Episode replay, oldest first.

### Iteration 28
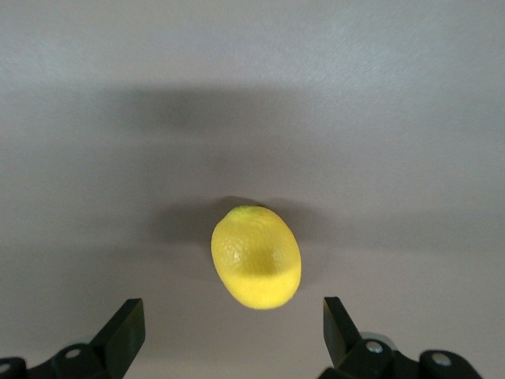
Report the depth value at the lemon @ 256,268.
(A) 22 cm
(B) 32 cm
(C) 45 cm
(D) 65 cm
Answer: A

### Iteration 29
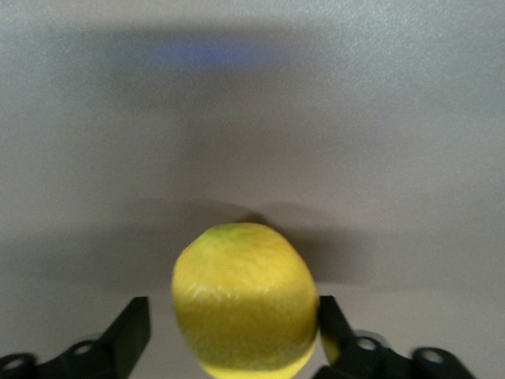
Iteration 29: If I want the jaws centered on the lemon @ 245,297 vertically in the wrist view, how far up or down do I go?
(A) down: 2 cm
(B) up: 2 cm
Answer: B
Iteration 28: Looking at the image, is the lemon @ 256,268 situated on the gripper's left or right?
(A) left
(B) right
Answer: B
